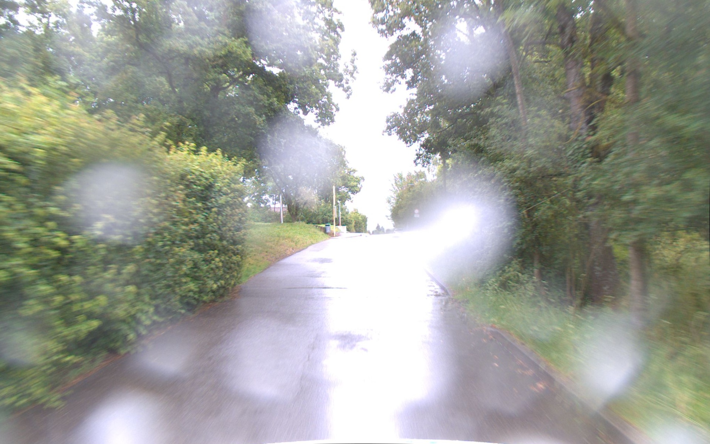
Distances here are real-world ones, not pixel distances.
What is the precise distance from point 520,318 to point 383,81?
11847mm

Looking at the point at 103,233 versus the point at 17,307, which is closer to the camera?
the point at 17,307

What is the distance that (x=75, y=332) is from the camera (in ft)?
16.3

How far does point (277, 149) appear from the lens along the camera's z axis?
2166 cm

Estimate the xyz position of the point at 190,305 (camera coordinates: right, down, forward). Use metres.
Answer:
(-2.56, 1.25, 8.97)

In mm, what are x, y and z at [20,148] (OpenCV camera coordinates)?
(-2594, -507, 4549)

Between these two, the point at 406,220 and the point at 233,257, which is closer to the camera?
the point at 233,257

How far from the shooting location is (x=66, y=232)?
519 centimetres

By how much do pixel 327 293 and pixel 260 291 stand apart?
4.86ft

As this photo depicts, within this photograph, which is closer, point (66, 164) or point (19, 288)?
point (19, 288)

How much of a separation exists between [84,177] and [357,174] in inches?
2290

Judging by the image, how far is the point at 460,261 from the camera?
1672cm

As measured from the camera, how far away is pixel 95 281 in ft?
19.9

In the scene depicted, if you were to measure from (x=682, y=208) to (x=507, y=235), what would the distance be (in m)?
5.16

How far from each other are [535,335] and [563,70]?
4.79 m

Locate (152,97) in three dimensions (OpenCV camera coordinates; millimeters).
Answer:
(-5434, -3016, 15583)

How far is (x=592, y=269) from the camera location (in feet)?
31.1

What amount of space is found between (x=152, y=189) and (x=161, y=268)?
1068 mm

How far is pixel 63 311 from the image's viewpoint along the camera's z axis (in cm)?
487

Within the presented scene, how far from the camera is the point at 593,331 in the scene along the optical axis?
6.22m

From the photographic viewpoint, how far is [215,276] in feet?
34.3

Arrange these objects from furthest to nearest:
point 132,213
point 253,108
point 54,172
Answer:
point 253,108, point 132,213, point 54,172

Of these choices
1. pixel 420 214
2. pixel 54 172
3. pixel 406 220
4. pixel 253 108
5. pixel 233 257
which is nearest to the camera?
pixel 54 172
